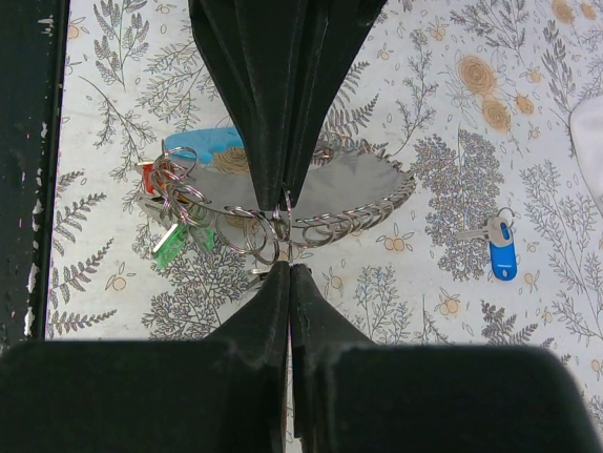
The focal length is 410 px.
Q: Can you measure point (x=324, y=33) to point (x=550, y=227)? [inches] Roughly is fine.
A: 13 in
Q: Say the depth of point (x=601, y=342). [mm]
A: 340 mm
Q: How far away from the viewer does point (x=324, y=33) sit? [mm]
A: 113 mm
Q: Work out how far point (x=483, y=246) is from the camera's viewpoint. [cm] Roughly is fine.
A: 33 cm
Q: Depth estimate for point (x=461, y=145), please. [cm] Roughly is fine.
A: 35 cm
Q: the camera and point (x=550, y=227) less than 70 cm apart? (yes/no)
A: Yes
